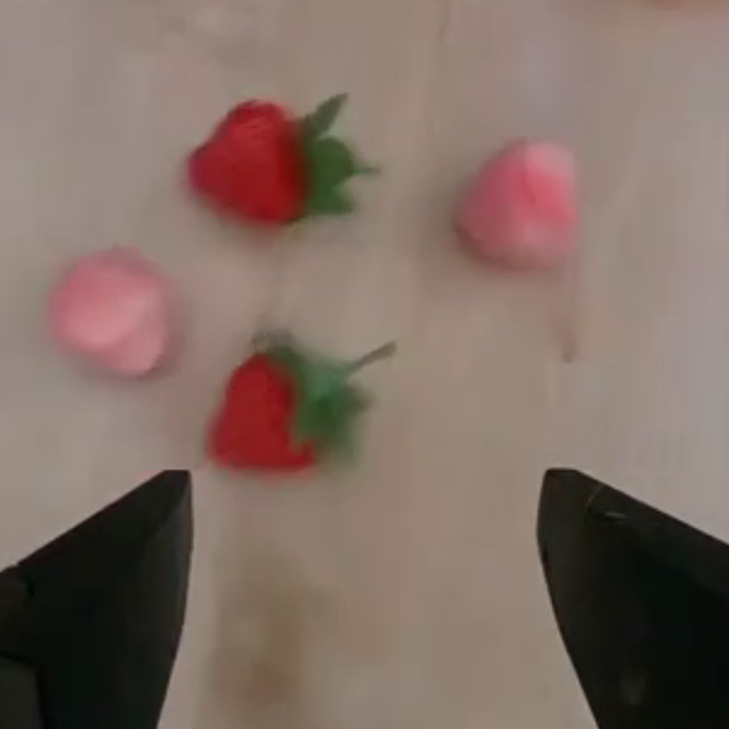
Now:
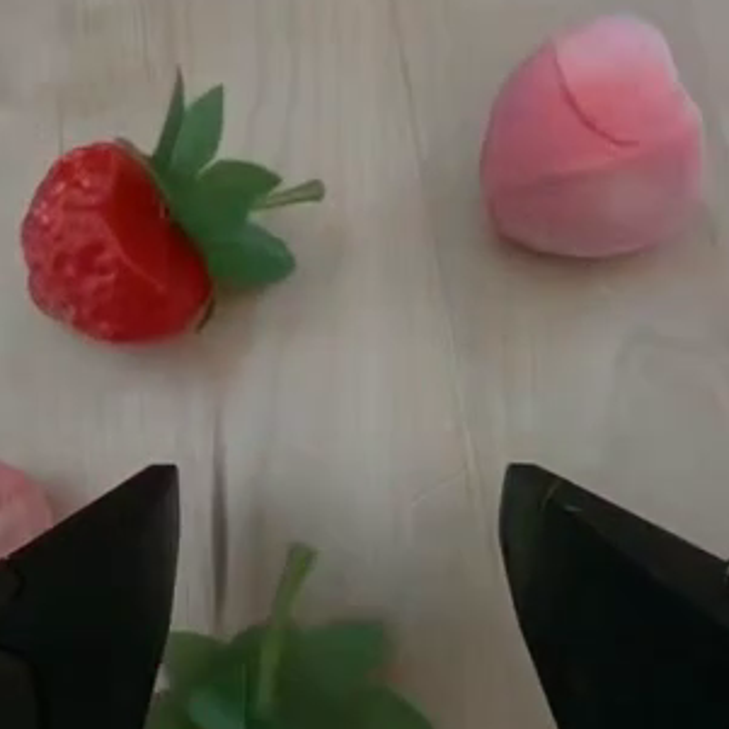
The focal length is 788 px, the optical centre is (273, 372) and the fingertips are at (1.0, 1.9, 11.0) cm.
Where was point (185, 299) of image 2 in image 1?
[292, 208]
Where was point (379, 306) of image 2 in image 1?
[385, 246]
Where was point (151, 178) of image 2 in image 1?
[297, 136]
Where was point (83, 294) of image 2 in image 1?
[245, 186]
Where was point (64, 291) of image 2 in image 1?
[232, 180]
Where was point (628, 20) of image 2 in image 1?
[562, 149]
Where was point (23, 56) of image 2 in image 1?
[200, 8]
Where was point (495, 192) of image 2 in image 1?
[468, 211]
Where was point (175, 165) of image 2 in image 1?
[311, 135]
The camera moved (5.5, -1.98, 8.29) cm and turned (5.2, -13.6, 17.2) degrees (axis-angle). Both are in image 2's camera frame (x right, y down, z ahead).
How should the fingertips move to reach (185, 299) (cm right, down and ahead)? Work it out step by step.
Same point in image 1: (292, 208)
Lens distortion: small
With the camera's turn undone = (292, 208) rotated by (-5.2, 13.6, -17.2) degrees = (439, 251)
Parallax in x = 439 - 185 = 254 px
Pixels from centre = 439 - 273 = 166 px
Depth = (focal length × move right - pixels from centre × move ahead) / parallax = (788 × 5.5 - 166 × 8.29) / 254 = (4334 - 1376.14) / 254 = 2957.86 / 254 = 11.6 cm
Right of the camera = (x - centre x) × depth / focal length = (185 - 273) × 11.6 / 788 = -1.3 cm
Down from the camera = (y - centre y) × depth / focal length = (299 - 372) × 11.6 / 788 = -1.1 cm
Offset = (right, down, depth) - fingertips = (-1.3, -1.1, 11.6) - (1.0, 1.9, 11.0) = (-2.3, -3.0, 0.6) cm
Between the fingers? no
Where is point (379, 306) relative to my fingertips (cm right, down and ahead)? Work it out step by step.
Same point in image 1: (385, 246)
Lens distortion: small
With the camera's turn undone = (385, 246) rotated by (-5.2, 13.6, -17.2) degrees = (546, 255)
Parallax in x = 546 - 379 = 167 px
Pixels from centre = 546 - 273 = 273 px
Depth = (focal length × move right - pixels from centre × move ahead) / parallax = (788 × 5.5 - 273 × 8.29) / 167 = (4334 - 2263.17) / 167 = 2070.83 / 167 = 12.4 cm
Right of the camera = (x - centre x) × depth / focal length = (379 - 273) × 12.4 / 788 = 1.7 cm
Down from the camera = (y - centre y) × depth / focal length = (306 - 372) × 12.4 / 788 = -1.0 cm
Offset = (right, down, depth) - fingertips = (1.7, -1.0, 12.4) - (1.0, 1.9, 11.0) = (0.7, -2.9, 1.4) cm
Between the fingers? no
